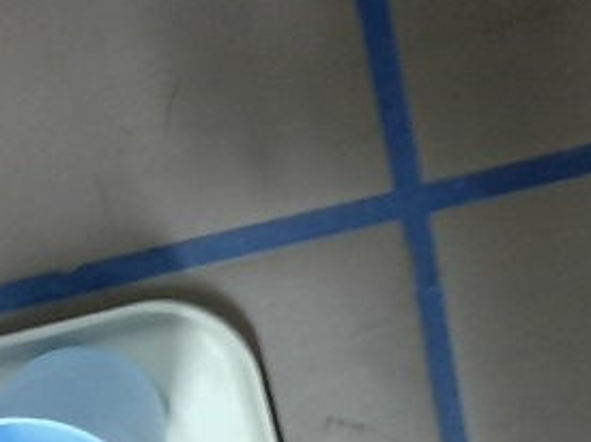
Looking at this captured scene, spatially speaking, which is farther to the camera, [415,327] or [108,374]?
[415,327]

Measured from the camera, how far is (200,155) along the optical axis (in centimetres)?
33.5

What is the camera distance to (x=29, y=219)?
0.339m

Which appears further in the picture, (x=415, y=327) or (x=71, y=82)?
(x=415, y=327)

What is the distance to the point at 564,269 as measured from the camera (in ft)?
1.137

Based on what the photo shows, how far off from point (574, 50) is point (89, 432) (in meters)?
0.195

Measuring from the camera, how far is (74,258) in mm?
343

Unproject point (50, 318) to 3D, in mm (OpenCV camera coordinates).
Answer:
(-85, 34, 348)

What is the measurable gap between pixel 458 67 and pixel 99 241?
133 millimetres

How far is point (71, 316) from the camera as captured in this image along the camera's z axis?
13.68 inches

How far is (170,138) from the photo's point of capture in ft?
1.093

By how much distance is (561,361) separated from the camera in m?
0.355

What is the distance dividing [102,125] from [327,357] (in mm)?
111

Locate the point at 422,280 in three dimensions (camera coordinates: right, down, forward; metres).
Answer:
(0.044, 0.021, 0.347)

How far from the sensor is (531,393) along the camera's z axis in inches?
14.10

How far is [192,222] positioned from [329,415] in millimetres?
87

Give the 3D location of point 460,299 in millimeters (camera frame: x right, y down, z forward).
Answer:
(58, 28, 349)

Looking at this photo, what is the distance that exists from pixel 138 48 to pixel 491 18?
0.113m

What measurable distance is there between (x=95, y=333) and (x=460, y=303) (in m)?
0.128

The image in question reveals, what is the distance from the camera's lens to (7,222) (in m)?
0.339
